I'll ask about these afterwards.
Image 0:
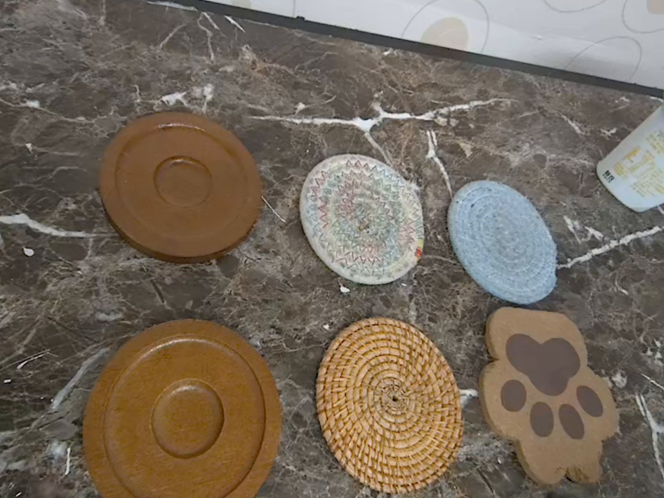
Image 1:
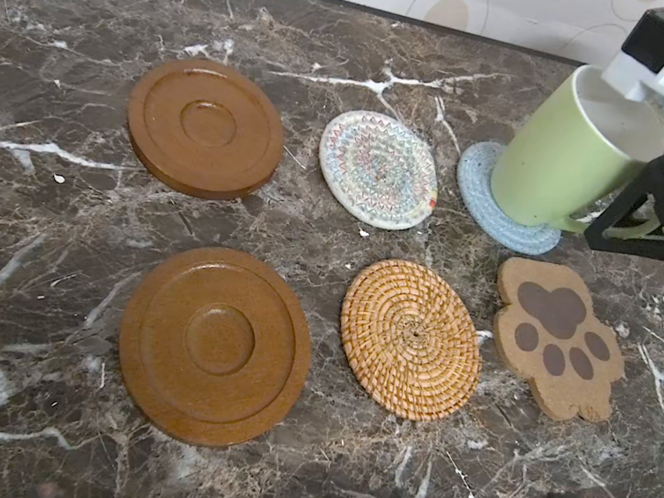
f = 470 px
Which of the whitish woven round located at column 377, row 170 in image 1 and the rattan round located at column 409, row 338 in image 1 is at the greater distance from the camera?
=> It's the whitish woven round.
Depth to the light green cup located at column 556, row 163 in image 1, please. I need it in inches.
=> The camera is 13.6 inches from the light green cup located at column 556, row 163 in image 1.
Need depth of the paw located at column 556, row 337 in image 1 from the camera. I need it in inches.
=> Estimated at 14.5 inches.
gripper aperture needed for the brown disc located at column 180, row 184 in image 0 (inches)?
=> Roughly 4.2 inches.
